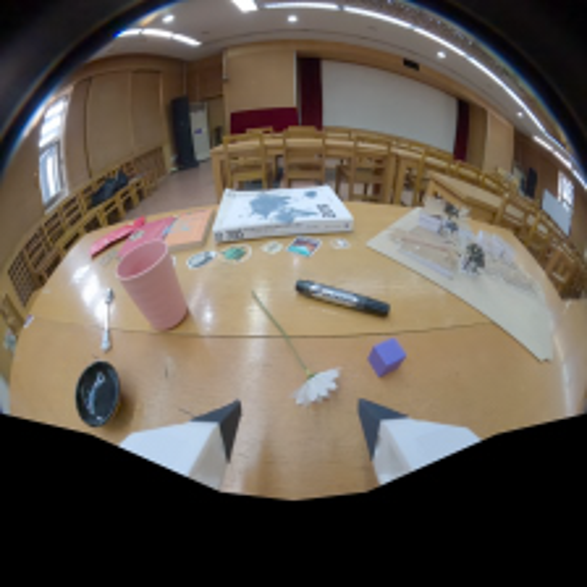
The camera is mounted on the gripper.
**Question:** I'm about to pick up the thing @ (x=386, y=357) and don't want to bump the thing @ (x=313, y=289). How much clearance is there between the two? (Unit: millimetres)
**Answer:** 53 millimeters.

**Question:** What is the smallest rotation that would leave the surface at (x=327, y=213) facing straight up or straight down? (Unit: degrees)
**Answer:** 3 degrees.

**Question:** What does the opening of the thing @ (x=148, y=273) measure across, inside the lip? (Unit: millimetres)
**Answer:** 73 millimeters.

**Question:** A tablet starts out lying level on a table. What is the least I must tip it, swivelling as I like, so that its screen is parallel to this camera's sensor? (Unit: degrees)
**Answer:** 46 degrees.

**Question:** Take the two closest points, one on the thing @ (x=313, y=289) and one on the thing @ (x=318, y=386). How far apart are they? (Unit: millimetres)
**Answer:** 100 millimeters.

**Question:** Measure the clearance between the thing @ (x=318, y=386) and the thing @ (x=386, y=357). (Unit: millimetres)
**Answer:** 44 millimeters.

